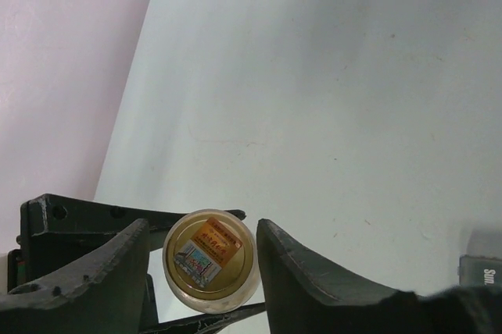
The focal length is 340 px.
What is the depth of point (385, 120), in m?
0.365
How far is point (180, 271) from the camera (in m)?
0.167
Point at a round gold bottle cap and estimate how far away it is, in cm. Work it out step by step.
Location: (209, 247)
Edges: (204, 209), (215, 313)
Size in pixels = √((215 − 204)² + (313 − 209)²) = 105 px
Actual size ≈ 5.1 cm
Depth = focal length × actual size ÷ size in pixels = 340 × 5.1 ÷ 105 = 16.5 cm
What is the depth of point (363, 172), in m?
0.370
